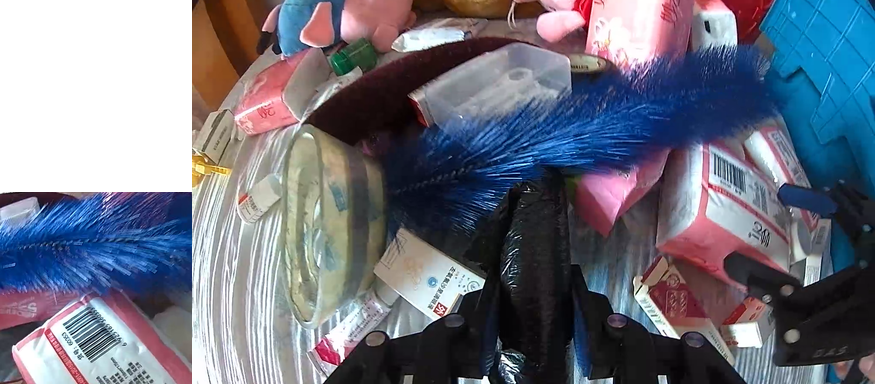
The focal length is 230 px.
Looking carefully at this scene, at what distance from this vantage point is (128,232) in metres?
0.117

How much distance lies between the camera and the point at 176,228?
0.116 meters

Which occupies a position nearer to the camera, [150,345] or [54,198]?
[150,345]

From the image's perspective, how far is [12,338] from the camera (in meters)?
0.175

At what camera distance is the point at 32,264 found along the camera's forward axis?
124 mm

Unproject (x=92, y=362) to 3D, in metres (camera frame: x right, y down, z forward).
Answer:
(-0.002, 0.036, 0.105)

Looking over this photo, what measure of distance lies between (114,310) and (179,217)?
65mm

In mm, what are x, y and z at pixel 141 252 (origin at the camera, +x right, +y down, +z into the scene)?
(22, -18, 112)

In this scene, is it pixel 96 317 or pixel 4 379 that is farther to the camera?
pixel 4 379

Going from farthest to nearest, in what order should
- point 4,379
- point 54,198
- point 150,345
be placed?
point 54,198 → point 4,379 → point 150,345

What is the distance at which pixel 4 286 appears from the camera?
0.127m

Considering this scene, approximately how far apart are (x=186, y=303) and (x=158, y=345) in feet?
0.154

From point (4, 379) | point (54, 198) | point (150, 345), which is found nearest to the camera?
point (150, 345)

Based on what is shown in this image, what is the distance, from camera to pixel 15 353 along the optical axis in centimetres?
11.3

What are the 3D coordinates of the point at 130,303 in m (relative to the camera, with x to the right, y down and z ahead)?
(0.019, 0.008, 0.125)

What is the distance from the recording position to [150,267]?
0.111 metres

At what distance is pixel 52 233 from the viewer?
0.123 m

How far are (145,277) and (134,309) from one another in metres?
0.020

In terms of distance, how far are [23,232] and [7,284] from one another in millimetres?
32

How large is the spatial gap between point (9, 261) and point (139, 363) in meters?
0.094

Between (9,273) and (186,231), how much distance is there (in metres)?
0.102

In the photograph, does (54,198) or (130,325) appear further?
(54,198)

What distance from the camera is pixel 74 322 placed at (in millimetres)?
119
